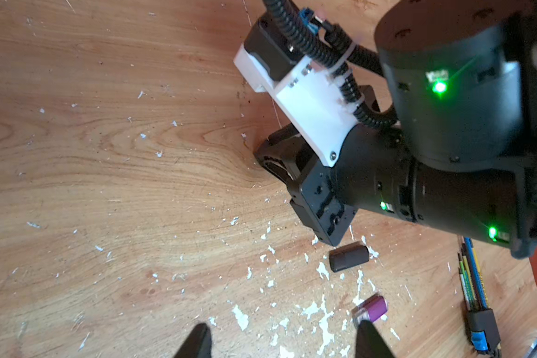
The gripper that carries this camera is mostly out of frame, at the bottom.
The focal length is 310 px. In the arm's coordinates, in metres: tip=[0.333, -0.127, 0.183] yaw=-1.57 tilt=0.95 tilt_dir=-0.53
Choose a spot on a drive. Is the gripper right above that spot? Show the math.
Drive: pixel (373, 309)
Spot straight below the gripper: (151, 296)
Gap right in the image ≈ 0.229 m
Gap up in the image ≈ -0.023 m
Image right, in the arm's axes = (cos(yaw), sin(yaw)) = (cos(-1.57), sin(-1.57)) = (0.001, -1.000)
Image up, in the arm's axes = (-sin(yaw), cos(yaw)) = (1.000, 0.001)
Move = gap right × image right + gap up × image up = 0.229 × (0.001, -1.000) + (-0.023) × (1.000, 0.001) = (-0.023, -0.229) m
New position = tip + move = (0.333, -0.127) + (-0.023, -0.229) = (0.310, -0.356) m
Distance to move = √((-0.023)² + (-0.229)²) = 0.230 m
Lined up (within 0.02 m)? 0.230 ≥ 0.02, so no
